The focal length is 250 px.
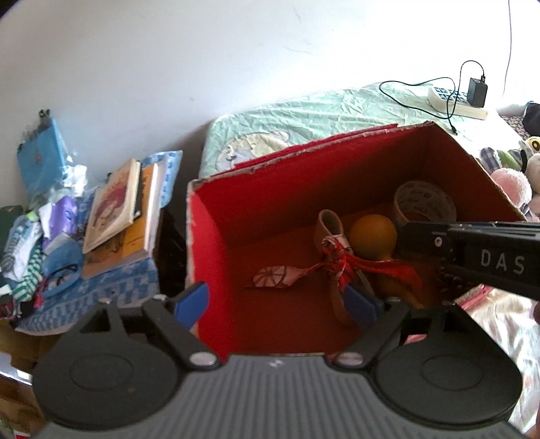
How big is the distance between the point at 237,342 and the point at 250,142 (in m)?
0.395

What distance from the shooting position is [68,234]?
1.459 ft

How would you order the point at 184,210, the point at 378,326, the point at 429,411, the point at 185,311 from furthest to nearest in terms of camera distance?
the point at 184,210 → the point at 185,311 → the point at 378,326 → the point at 429,411

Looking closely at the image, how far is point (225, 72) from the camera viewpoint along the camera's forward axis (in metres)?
0.517

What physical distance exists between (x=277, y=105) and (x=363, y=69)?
0.836 ft

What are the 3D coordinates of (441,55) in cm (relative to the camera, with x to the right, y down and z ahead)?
(47.9, -49.7, 49.4)

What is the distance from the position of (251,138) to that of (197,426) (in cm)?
52.6

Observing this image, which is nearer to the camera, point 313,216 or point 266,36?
point 313,216

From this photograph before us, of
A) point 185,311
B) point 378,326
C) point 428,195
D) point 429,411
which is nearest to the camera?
point 429,411

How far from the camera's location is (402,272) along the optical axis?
0.232 meters

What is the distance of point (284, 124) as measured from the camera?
1.710 ft

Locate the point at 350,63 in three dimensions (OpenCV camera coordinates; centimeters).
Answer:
(18.4, -41.2, 53.2)

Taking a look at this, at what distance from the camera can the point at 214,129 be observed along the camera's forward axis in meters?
0.572

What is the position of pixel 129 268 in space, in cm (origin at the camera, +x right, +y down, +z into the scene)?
(-25.8, 7.6, 37.4)

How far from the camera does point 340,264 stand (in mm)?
238

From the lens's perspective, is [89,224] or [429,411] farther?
[89,224]

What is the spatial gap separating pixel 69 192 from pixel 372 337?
30.91 inches

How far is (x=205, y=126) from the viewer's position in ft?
2.035

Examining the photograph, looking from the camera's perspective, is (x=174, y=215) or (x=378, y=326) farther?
(x=174, y=215)

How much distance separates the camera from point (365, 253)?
264mm

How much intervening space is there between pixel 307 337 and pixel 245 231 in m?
0.153

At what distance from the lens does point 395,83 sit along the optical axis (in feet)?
1.875

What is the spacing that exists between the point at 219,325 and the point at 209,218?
124 mm
